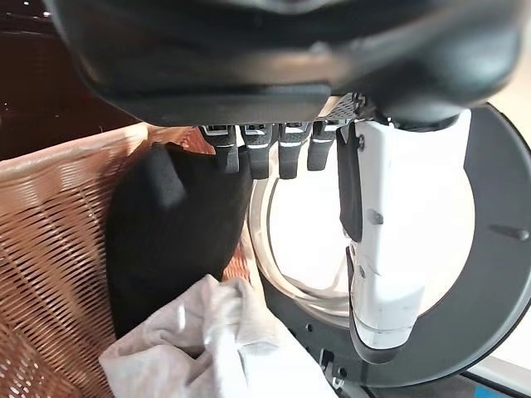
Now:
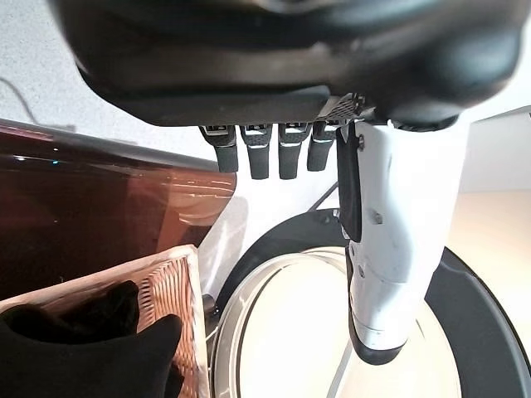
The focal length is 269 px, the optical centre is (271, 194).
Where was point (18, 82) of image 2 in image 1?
out of view
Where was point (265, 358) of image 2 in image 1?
[292, 222]
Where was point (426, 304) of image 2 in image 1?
hidden
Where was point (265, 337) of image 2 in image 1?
[290, 206]
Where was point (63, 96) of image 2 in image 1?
out of view
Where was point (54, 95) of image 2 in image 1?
out of view
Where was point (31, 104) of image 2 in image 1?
out of view
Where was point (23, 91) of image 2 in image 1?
out of view
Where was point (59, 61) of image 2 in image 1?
out of view
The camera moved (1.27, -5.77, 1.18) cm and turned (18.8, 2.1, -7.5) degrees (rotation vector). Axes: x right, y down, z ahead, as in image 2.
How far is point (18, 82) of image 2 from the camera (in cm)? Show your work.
In image 1: out of view, so can't triangulate
Estimated depth: about 46.2 cm
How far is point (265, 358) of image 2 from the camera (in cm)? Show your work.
In image 1: (292, 222)
Lens distortion: small
Corrected for the turn = (292, 222) rotated by (-18.8, -2.1, 7.5) degrees = (273, 320)
Parallax in y = 320 - 358 = -38 px
Pixels from centre = 320 - 194 = 126 px
Depth = (focal length * move down - pixels from centre * move ahead) / parallax = (269 * (-5.77) - 126 * 1.18) / (-38) = (-1552.13 - 148.68) / (-38) = -1700.81 / (-38) = 44.8 cm
